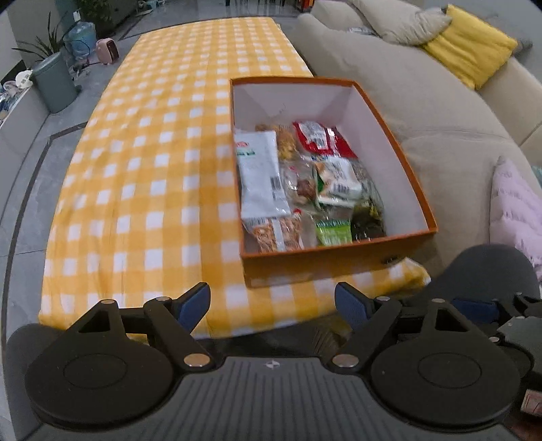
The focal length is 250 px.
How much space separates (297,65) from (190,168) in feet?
1.43

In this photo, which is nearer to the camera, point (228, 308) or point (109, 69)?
point (228, 308)

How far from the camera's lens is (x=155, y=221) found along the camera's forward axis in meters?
0.34

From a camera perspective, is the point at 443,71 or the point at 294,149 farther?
the point at 443,71

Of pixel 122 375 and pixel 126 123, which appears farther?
pixel 126 123

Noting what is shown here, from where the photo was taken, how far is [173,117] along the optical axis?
1.496ft

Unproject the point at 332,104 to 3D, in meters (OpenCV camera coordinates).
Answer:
(0.110, -0.213, 0.406)

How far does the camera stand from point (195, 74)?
0.55m

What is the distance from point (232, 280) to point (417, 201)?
0.24 meters

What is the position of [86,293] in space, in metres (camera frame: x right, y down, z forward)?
(-0.265, 0.099, 0.281)

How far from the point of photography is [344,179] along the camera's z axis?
0.34m

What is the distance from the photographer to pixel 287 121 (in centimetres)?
42.8

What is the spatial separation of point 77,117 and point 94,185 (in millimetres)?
1283

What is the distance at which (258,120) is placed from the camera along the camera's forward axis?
0.42 meters

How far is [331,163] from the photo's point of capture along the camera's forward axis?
0.35 meters

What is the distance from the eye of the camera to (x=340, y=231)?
1.023ft

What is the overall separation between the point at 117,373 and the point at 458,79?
1.22 meters

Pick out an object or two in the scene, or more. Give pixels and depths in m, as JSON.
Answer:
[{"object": "snacks", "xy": [304, 183], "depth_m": 0.340}, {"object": "yellow checked tablecloth", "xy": [142, 176], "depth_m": 0.380}, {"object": "sofa", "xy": [423, 111], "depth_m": 0.548}, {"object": "orange box", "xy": [338, 262], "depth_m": 0.256}, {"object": "white packet", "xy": [259, 176], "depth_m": 0.316}]
